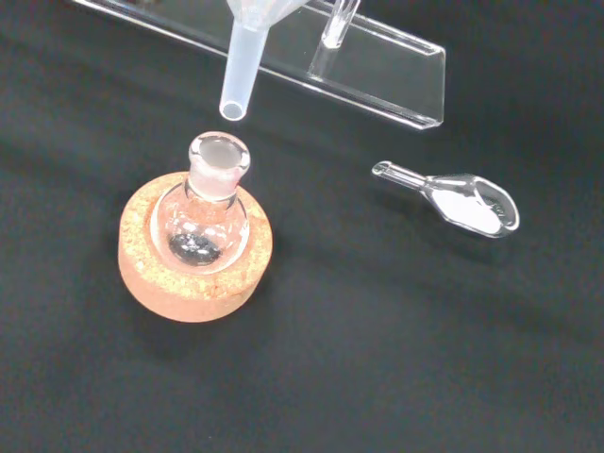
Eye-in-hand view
How far are the spot at (570, 162) and the spot at (166, 126) from each other?
[A] 66.9 centimetres
[B] 136.2 centimetres
[C] 32.9 centimetres
-> [C]
Find the distance between the spot at (570, 162) and the camera.
[A] 79.7 centimetres
[B] 48.2 centimetres
-> [B]
What's the distance to the spot at (291, 66) from the camera position?
[A] 120.0 centimetres
[B] 60.9 centimetres
[C] 43.3 centimetres
[D] 85.5 centimetres
-> [C]
Estimate the distance that separates the spot at (10, 420) and the spot at (461, 340).
[A] 50.1 centimetres
[B] 208.9 centimetres
[C] 24.6 centimetres
[D] 102.3 centimetres
-> [C]
Say whether the spot at (10, 420) is located less than 10 centimetres from the camera that shot this.
[A] No
[B] Yes
-> [A]
